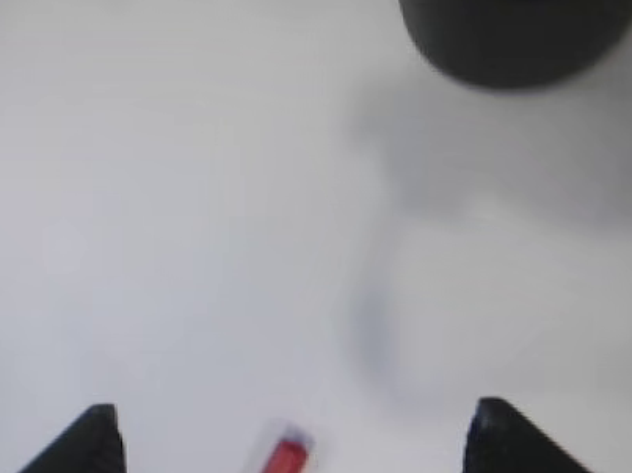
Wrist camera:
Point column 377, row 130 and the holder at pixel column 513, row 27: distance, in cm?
roughly 9.9 centimetres
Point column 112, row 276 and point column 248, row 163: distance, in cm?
roughly 6.8 centimetres
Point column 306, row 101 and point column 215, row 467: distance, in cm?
roughly 13.8 centimetres
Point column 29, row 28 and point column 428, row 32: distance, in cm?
roughly 17.2 centimetres
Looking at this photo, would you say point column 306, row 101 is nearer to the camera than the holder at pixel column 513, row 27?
no
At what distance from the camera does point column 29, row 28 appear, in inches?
12.1 inches or so.
